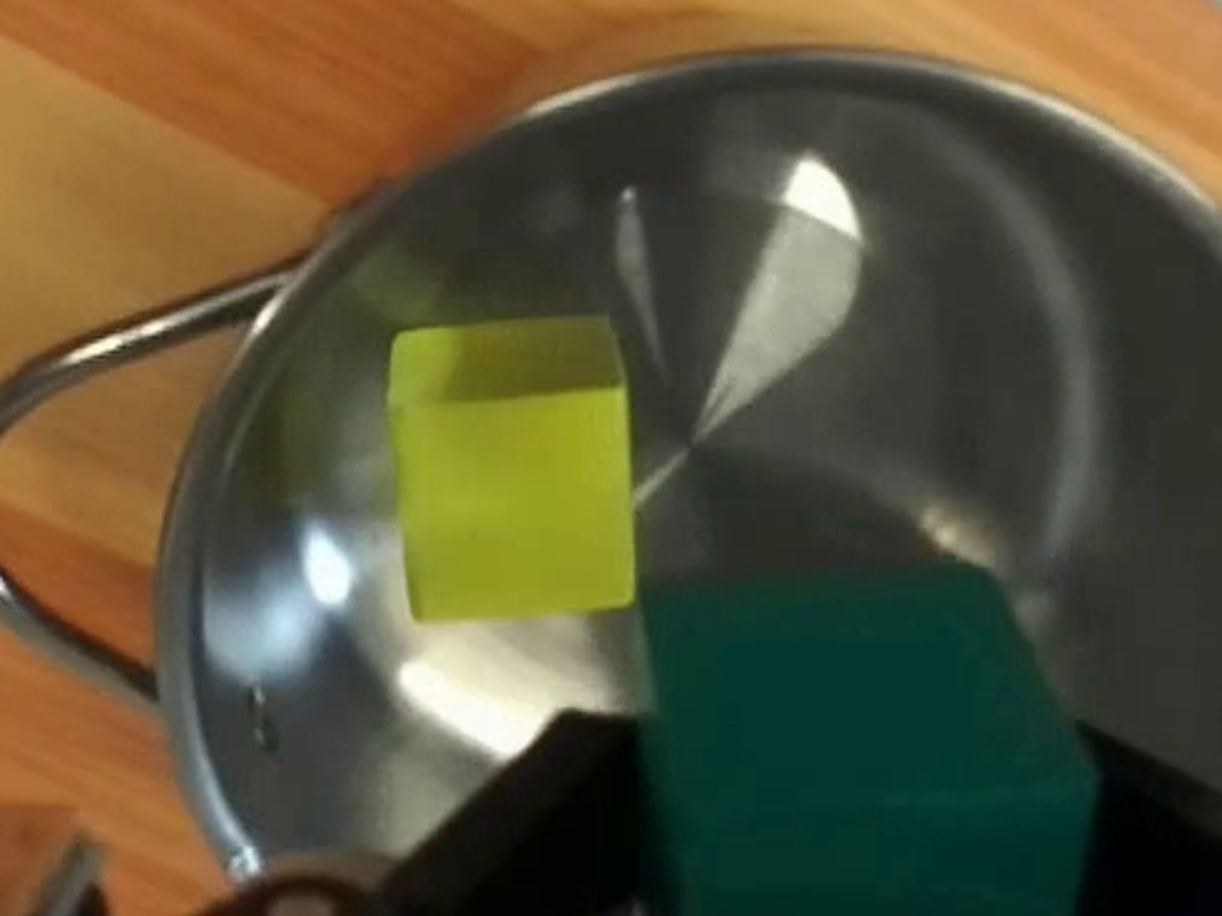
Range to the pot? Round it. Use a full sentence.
In camera coordinates, the pot has a depth of 9 inches.
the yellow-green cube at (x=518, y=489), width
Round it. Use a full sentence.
The yellow-green cube at (x=518, y=489) is roughly 1 inch across.
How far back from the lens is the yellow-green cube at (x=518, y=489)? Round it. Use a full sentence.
The yellow-green cube at (x=518, y=489) sits 9 inches from the camera.
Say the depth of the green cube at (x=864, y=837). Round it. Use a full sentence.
Relative to the camera, the green cube at (x=864, y=837) sits at a depth of 5 inches.
